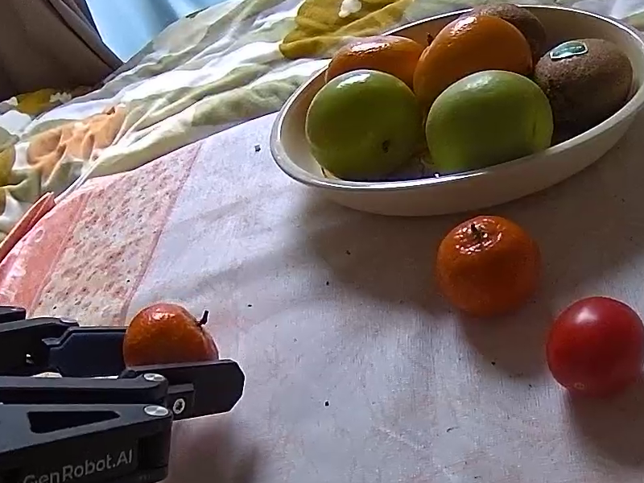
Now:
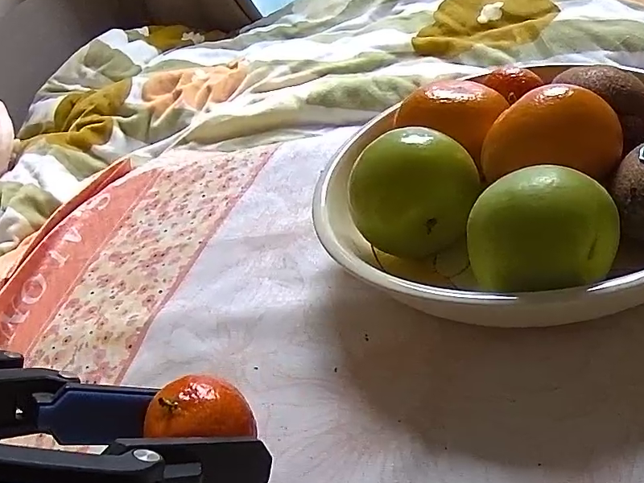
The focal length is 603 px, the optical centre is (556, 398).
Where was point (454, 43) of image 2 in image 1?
[321, 41]
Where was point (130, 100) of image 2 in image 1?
[17, 166]
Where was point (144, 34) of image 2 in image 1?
[14, 104]
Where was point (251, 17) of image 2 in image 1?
[112, 65]
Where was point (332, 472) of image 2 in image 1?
[351, 357]
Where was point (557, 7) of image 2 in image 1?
out of view
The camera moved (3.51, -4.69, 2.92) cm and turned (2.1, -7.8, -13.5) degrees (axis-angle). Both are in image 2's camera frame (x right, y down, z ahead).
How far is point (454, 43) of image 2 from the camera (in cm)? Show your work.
In image 1: (321, 41)
Lens distortion: too large to triangulate
Depth by eye ≈ 81.2 cm
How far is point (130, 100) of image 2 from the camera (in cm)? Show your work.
In image 1: (17, 166)
Lens distortion: too large to triangulate
Depth by eye ≈ 82.1 cm
